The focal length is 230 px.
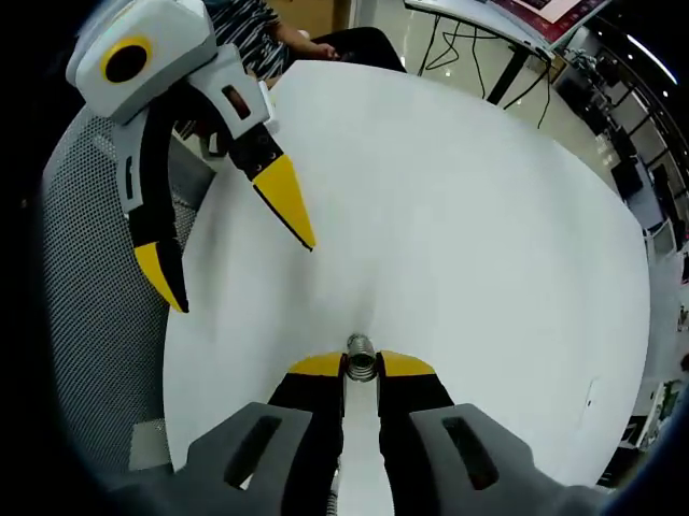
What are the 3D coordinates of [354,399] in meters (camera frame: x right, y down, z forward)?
(0.001, 0.115, 0.156)

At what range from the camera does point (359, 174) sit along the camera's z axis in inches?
8.34

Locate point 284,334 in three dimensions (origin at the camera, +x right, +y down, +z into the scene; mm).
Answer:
(-54, 64, 167)

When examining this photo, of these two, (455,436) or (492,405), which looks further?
(492,405)

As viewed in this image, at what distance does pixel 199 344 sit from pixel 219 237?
0.101 m

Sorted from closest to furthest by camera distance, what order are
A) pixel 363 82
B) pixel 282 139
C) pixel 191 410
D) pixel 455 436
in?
1. pixel 455 436
2. pixel 191 410
3. pixel 282 139
4. pixel 363 82

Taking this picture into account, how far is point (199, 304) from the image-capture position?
0.549 ft

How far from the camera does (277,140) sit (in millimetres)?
220

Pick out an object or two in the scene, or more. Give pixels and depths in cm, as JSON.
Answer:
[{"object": "spring", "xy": [360, 360], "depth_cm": 11.1}]

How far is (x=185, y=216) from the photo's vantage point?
0.626 ft

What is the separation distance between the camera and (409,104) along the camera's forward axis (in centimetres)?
25.0

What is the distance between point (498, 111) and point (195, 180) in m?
0.457

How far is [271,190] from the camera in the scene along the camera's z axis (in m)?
0.102

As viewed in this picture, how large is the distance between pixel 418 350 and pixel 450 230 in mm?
114

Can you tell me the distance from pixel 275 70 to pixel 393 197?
2.065 ft

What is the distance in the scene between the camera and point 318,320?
0.566ft

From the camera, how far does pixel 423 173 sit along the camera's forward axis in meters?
0.218
